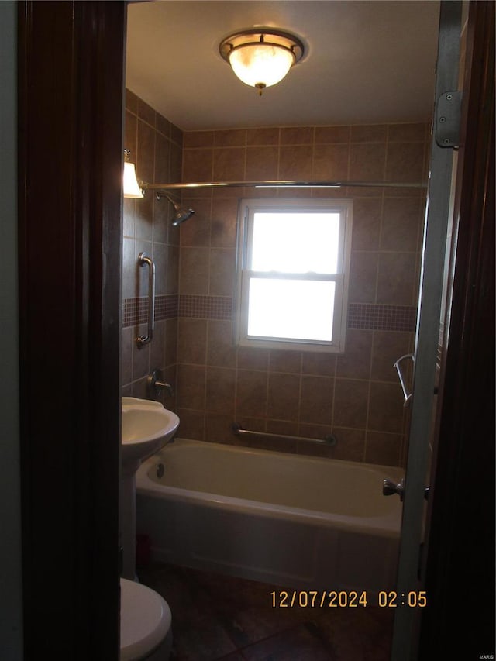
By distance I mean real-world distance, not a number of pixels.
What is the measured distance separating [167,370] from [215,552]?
1144 millimetres

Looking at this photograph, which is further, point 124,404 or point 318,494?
point 318,494

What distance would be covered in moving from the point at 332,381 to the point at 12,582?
7.38ft

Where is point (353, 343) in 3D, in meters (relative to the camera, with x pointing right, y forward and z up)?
(0.67, 2.74, -0.08)

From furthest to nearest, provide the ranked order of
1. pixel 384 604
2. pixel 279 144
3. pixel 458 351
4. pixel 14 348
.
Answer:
pixel 279 144 → pixel 384 604 → pixel 14 348 → pixel 458 351

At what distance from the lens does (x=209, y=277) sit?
295 cm

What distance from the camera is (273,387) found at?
114 inches

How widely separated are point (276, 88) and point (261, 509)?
2.13 m

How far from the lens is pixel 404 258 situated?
2.61 metres

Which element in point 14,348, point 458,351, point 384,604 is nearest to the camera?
point 458,351

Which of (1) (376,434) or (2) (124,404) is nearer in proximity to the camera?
(2) (124,404)

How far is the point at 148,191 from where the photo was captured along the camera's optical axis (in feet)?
8.11

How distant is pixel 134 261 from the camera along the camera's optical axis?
2.38 metres

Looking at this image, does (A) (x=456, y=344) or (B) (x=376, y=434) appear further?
(B) (x=376, y=434)

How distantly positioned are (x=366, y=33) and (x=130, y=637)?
7.44ft

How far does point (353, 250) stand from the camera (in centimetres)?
269

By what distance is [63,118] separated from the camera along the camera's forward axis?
2.18 feet

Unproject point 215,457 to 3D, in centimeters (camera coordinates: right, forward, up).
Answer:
(-22, 294, -87)

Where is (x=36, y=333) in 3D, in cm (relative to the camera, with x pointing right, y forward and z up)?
(-34, 70, -1)

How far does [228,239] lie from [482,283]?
7.94 feet

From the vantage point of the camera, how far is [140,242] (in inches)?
95.5

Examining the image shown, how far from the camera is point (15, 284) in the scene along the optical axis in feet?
2.31

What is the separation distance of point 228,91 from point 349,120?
30.4 inches
